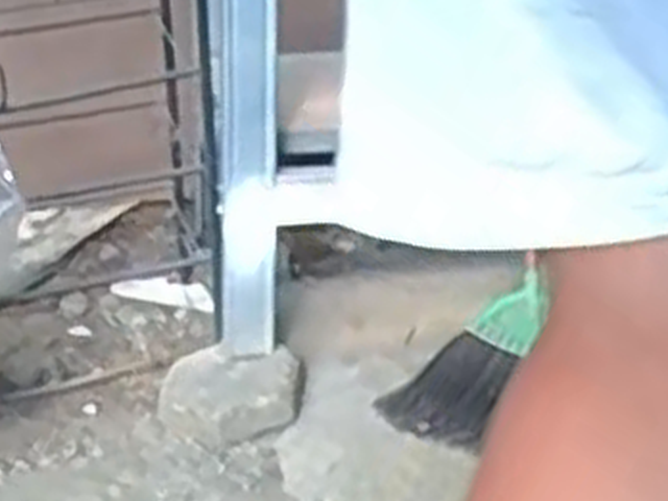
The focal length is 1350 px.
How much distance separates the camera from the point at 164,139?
1982 millimetres

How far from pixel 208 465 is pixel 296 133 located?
46.7 centimetres

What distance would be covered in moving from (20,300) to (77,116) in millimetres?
413

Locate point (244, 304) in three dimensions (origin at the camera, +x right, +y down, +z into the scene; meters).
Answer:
(-0.124, 0.075, 1.879)

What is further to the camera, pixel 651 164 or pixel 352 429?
pixel 352 429

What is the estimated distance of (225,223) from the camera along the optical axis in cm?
183.3

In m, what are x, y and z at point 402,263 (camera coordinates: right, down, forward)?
(0.111, 0.022, 2.215)

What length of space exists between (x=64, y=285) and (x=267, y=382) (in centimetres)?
44.9

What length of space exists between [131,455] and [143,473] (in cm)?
4.1

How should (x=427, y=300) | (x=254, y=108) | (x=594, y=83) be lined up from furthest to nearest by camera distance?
(x=427, y=300), (x=254, y=108), (x=594, y=83)

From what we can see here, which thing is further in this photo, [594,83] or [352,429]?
[352,429]

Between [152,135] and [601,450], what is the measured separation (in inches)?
65.00

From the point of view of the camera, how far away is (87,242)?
222.2 centimetres

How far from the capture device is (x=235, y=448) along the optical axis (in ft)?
6.032

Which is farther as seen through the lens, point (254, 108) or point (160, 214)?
point (160, 214)

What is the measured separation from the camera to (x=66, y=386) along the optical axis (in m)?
1.989

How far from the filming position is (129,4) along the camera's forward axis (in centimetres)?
186.3

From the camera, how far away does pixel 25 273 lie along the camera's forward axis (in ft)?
7.073

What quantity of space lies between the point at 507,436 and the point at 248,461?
1.458m

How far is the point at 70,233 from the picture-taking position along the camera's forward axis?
223.2 centimetres

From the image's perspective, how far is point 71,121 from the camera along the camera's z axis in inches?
72.67

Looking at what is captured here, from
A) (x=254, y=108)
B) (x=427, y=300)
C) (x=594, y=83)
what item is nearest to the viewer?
(x=594, y=83)

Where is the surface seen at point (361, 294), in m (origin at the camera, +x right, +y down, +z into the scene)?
(0.044, 0.071, 2.173)
